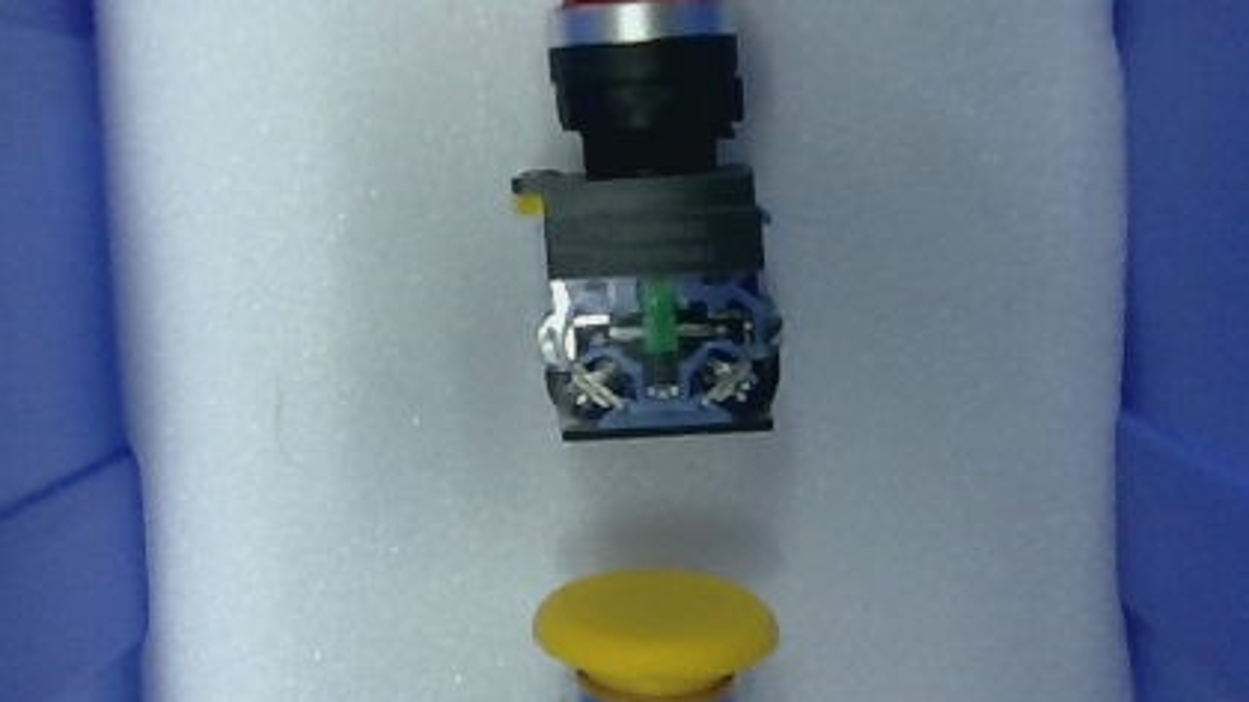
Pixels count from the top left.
Q1. Estimate the distance from the camera to the yellow cap at pixel 655,635.
Options: 0.211 m | 0.304 m
A1. 0.211 m

Q2. How long is the yellow cap at pixel 655,635 at its longest point?
Options: 0.021 m | 0.037 m
A2. 0.037 m

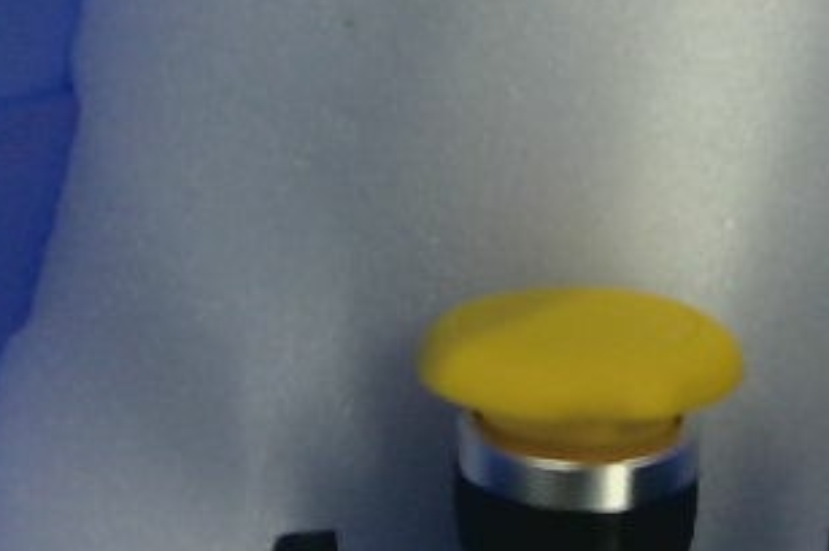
Q3. Estimate the distance from the camera to the yellow cap at pixel 571,371.
Options: 0.146 m | 0.289 m
A3. 0.146 m

